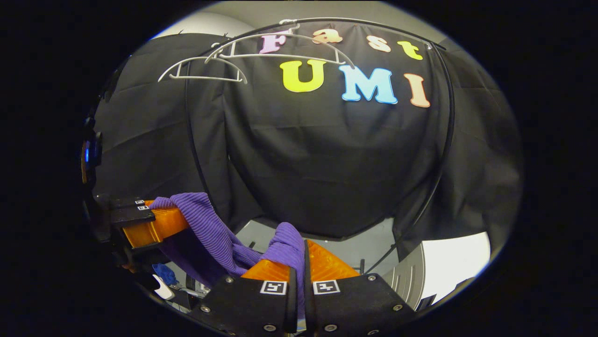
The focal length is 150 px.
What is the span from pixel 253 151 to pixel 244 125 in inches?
9.29

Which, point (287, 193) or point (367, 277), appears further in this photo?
point (287, 193)

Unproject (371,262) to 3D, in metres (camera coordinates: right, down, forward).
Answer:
(0.522, 0.755, 0.810)

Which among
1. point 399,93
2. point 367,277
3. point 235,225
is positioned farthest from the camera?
point 235,225

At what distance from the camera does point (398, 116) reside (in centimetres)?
72.3

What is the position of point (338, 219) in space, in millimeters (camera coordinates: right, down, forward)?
(288, 411, 1051)

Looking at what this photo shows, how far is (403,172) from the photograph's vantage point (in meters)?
0.864

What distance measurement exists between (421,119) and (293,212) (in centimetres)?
120.8

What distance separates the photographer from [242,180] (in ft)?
3.831

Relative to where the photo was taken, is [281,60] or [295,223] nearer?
[281,60]

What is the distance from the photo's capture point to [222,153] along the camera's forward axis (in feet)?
3.300

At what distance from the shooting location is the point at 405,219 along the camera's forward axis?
3.098 ft

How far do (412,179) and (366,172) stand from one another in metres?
0.411

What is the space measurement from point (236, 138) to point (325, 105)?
0.687m

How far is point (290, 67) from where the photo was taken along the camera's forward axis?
2.587 feet

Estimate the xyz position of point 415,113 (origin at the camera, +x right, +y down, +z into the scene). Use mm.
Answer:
(744, -430, 683)

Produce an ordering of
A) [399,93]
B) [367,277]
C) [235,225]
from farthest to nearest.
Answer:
1. [235,225]
2. [399,93]
3. [367,277]

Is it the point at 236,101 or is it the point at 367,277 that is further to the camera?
the point at 236,101

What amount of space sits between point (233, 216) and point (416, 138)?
154.0 centimetres

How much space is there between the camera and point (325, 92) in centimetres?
79.5

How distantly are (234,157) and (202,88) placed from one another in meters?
0.682

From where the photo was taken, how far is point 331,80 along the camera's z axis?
2.494 ft

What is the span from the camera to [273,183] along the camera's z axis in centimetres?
106.0
